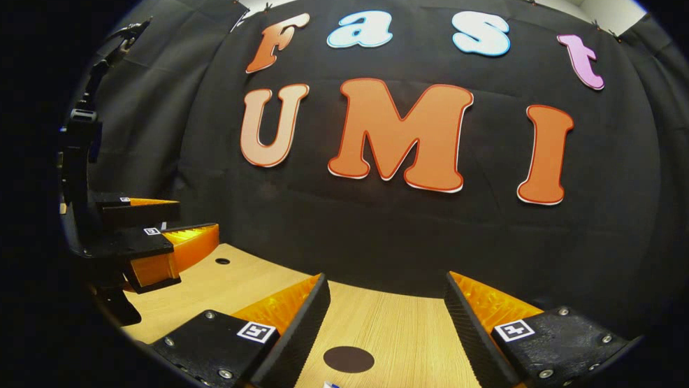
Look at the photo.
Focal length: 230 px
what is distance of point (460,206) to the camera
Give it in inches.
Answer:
18.6 in
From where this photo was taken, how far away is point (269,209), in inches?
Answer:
27.0 in
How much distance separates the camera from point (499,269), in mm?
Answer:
451 mm
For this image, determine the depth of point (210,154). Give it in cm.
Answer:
74.1 cm
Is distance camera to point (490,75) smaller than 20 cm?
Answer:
No
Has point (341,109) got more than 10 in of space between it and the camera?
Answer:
Yes
